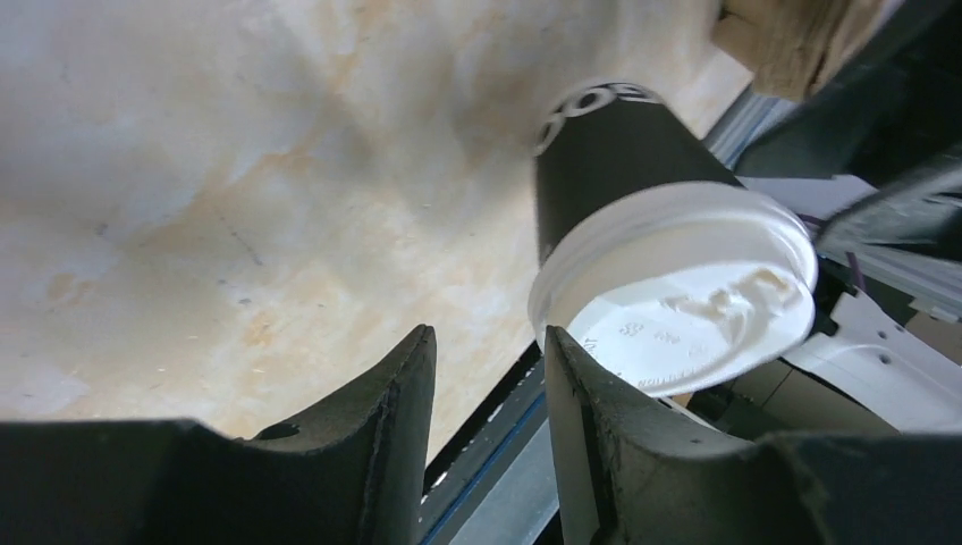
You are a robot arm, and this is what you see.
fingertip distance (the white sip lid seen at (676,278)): 6cm
